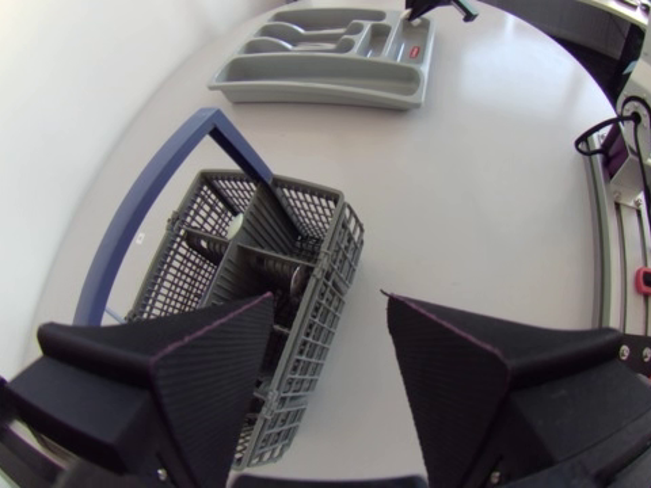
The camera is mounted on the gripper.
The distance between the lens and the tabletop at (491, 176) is 33.3 cm.
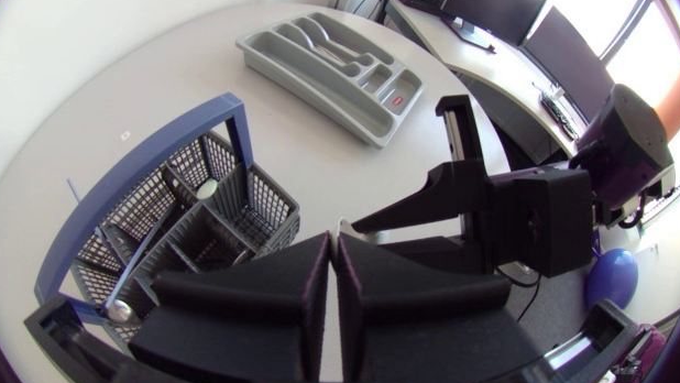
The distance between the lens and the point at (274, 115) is 41.5 cm.
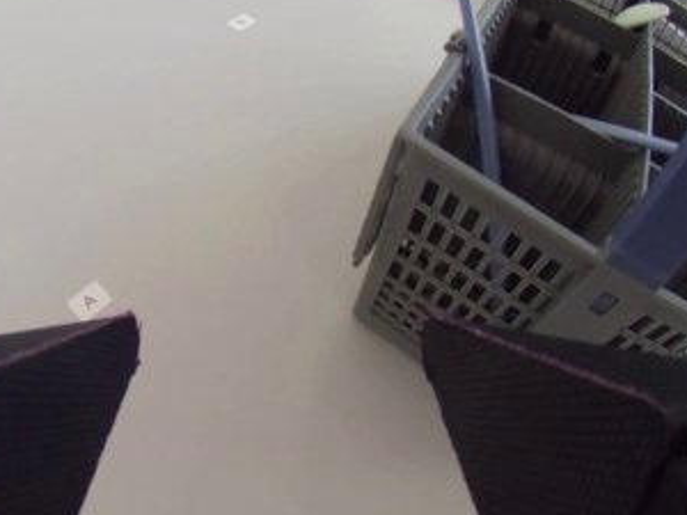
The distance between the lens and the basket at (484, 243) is 15.1 cm.
